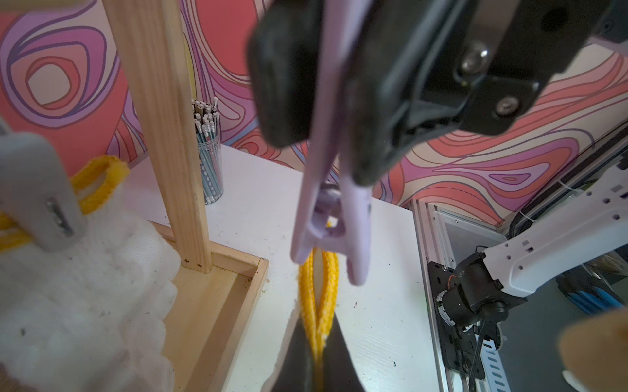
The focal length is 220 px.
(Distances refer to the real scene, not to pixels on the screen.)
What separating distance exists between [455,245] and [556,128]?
32.4cm

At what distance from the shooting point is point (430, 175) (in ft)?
2.021

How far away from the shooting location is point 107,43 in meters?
0.415

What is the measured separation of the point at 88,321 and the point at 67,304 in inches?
0.53

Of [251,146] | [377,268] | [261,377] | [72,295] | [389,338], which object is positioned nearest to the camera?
[72,295]

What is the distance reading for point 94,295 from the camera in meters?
0.112

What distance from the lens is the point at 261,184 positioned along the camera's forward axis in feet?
1.844

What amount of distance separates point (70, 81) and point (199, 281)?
392 millimetres

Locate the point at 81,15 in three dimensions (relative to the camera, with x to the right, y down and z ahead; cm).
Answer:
(-39.2, -27.7, 36.6)

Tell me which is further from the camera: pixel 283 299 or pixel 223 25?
pixel 223 25

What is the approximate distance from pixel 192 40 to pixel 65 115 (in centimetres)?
30.0

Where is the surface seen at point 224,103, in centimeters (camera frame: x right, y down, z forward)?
(-25.7, -23.5, 61.7)

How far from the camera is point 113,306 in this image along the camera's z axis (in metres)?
0.122

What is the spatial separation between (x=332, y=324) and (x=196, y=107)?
41.2 cm

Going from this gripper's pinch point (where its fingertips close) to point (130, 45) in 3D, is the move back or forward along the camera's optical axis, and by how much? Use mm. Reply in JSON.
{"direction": "forward", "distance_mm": 67}

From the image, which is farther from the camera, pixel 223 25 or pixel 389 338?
pixel 223 25

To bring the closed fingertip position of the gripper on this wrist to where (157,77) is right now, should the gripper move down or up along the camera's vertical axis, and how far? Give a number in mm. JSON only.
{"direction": "up", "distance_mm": 136}

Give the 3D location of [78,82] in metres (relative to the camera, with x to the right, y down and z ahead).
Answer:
(-0.421, -0.183, 0.388)

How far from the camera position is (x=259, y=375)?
0.310m

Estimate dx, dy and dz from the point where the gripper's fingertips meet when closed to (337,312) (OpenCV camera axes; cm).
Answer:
(4.0, 15.1, 29.9)

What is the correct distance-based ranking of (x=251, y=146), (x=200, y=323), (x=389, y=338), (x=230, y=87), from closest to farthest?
(x=200, y=323), (x=389, y=338), (x=230, y=87), (x=251, y=146)

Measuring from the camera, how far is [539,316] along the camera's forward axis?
0.490 m

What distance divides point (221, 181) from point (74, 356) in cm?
40.8

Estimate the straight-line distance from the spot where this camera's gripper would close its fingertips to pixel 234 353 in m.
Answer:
0.254

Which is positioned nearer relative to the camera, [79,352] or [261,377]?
[79,352]

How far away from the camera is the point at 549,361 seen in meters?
0.426

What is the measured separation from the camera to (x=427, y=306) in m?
0.448
